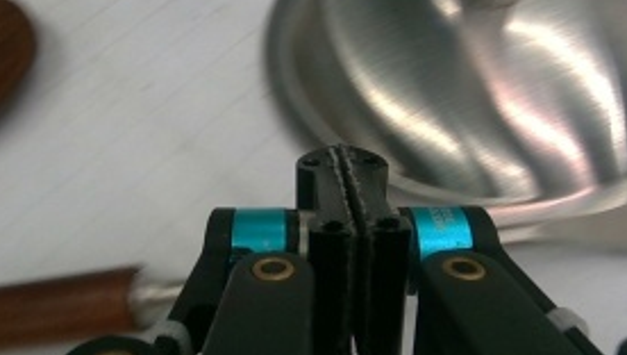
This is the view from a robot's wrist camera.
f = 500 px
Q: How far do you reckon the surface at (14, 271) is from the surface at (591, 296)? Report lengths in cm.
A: around 16cm
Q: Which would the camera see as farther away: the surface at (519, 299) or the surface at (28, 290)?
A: the surface at (28, 290)
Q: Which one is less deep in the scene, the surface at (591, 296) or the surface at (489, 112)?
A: the surface at (591, 296)
